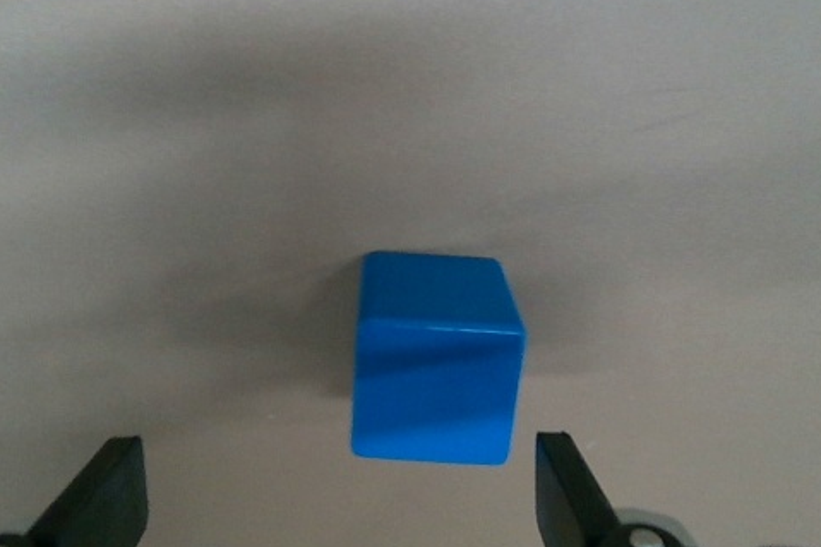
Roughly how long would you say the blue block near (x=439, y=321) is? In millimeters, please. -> About 67 millimeters, I think.
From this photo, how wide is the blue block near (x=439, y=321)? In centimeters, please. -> Best guess: 4.7 centimeters.
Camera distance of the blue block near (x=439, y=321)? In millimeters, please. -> Looks like 194 millimeters.
